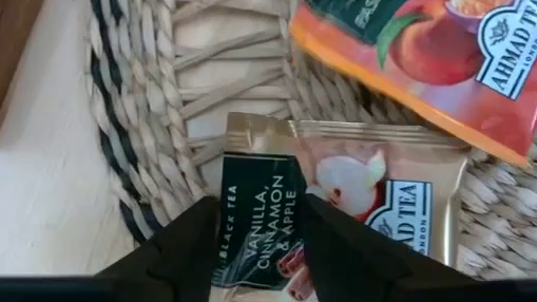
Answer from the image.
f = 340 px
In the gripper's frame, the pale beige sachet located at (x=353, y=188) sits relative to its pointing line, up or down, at 0.6 inches up.
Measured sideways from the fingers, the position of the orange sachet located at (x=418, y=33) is 1.6 inches right.
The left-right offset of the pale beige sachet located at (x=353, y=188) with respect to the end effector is 0.9 inches right.
